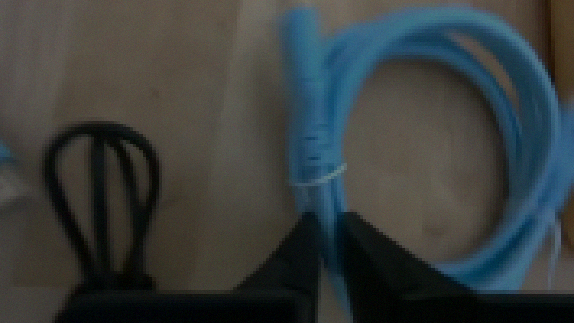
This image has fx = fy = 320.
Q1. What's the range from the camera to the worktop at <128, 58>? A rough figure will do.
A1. 0.10 metres

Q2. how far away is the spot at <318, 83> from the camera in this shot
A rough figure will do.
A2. 0.10 metres

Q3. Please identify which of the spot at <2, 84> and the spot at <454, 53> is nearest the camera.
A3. the spot at <2, 84>

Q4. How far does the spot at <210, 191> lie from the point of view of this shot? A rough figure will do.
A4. 0.11 metres

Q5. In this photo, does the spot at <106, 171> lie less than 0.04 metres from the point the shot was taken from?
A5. no

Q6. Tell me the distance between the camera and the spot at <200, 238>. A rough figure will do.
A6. 0.11 metres

